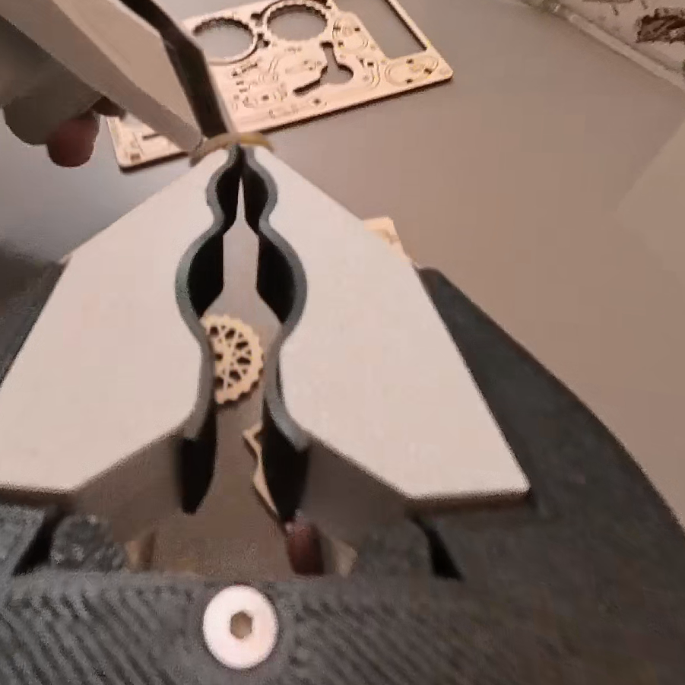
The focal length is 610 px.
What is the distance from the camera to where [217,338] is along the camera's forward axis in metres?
0.221

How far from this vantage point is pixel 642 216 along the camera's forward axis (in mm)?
261

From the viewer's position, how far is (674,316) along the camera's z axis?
242 mm

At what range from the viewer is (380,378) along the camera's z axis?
0.081 m

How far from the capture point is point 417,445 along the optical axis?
0.247 feet

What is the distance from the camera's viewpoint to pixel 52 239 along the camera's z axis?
9.14 inches

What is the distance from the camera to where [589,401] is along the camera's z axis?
225mm
